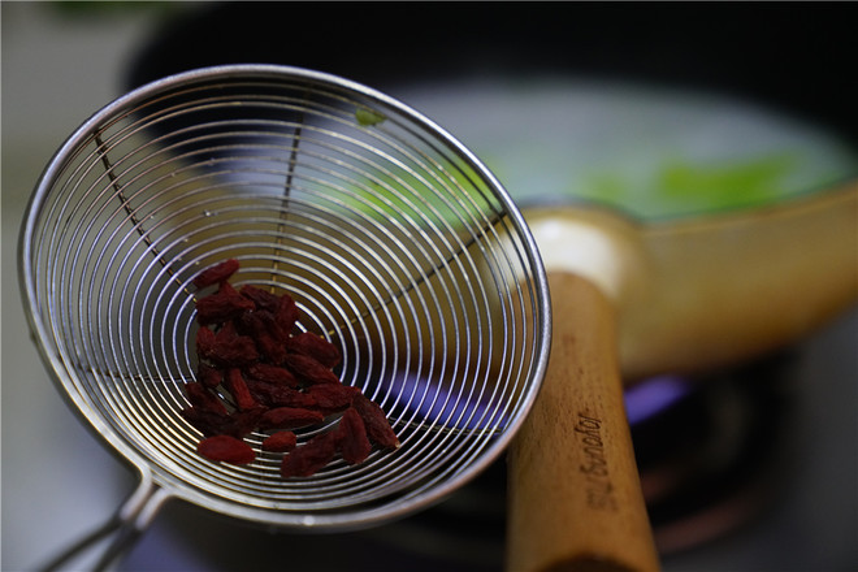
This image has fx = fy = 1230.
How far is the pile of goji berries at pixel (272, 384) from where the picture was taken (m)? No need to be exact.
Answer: 0.29
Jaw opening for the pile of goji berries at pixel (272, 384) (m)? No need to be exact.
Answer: 0.04
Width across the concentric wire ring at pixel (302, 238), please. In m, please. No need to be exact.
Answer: 0.13
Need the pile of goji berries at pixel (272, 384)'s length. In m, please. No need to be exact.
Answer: 0.06
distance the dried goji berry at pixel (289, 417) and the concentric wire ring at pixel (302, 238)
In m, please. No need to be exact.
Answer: 0.05
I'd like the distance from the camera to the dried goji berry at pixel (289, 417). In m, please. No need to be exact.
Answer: 0.28
